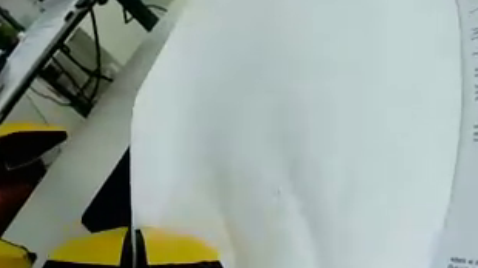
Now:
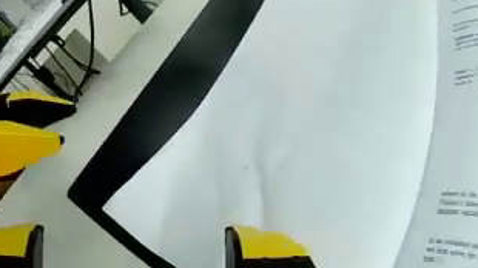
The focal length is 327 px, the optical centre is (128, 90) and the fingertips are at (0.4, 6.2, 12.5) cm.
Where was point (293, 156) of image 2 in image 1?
[314, 188]
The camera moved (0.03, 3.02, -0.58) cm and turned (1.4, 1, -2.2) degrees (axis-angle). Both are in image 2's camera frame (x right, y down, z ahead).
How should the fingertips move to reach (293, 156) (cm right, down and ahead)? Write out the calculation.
Same point in image 1: (314, 188)
Lens distortion: too large to triangulate
Depth by eye ≈ 15.7 cm
Right of the camera ≈ 8.9 cm
Down from the camera ≈ 3.5 cm
Offset = (right, down, depth) - fingertips = (8.9, 3.5, 15.7) - (0.4, 6.2, 12.5) = (8.5, -2.7, 3.2) cm
Between the fingers? no
